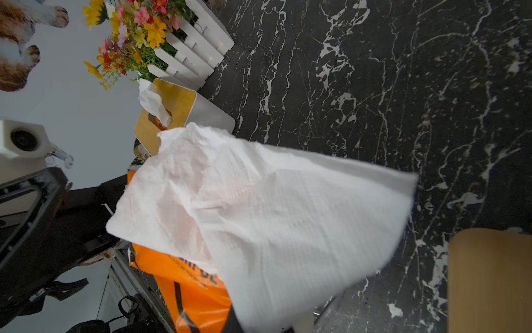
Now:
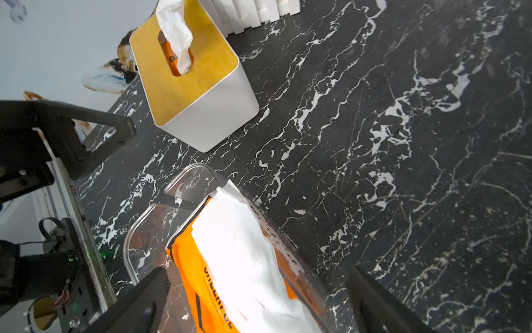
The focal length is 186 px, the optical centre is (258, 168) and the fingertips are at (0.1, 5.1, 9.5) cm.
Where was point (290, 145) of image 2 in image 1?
[266, 128]
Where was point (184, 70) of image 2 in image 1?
[167, 122]
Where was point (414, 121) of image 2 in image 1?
[343, 46]
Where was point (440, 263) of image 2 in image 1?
[424, 127]
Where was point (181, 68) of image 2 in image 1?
[164, 122]
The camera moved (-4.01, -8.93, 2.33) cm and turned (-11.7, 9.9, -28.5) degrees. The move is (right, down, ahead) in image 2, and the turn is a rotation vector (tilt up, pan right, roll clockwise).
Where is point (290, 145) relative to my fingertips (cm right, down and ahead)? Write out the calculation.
Same point in image 1: (266, 128)
Lens distortion: small
Corrected for the turn = (266, 128) rotated by (11.7, -9.9, 28.5) degrees = (264, 89)
Disparity in y = 89 − 145 = -56 px
Pixels from centre = 89 − 168 = -79 px
Depth = (focal length × move down − pixels from centre × move ahead) ÷ disparity = (186 × (-8.93) − (-79) × 2.33) ÷ (-56) = (-1660.98 − (-184.07)) ÷ (-56) = -1476.91 ÷ (-56) = 26.4 cm
Right of the camera ≈ 4.6 cm
Down from the camera ≈ -3.0 cm
Offset = (right, down, depth) − fingertips = (4.6, -3.0, 26.4) − (0.1, 5.1, 9.5) = (4.5, -8.1, 16.9) cm
Between the fingers? no
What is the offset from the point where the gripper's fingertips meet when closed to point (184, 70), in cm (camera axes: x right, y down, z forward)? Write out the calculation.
Same point in image 1: (167, 122)
Lens distortion: small
Corrected for the turn = (167, 122) rotated by (11.7, -9.9, 28.5) degrees = (164, 17)
Disparity in y = 17 − 70 = -53 px
Pixels from centre = 17 − 168 = -151 px
Depth = (focal length × move down − pixels from centre × move ahead) ÷ disparity = (186 × (-8.93) − (-151) × 2.33) ÷ (-53) = (-1660.98 − (-351.83)) ÷ (-53) = -1309.15 ÷ (-53) = 24.7 cm
Right of the camera ≈ -9.8 cm
Down from the camera ≈ -12.1 cm
Offset = (right, down, depth) − fingertips = (-9.8, -12.1, 24.7) − (0.1, 5.1, 9.5) = (-9.9, -17.2, 15.2) cm
Between the fingers? no
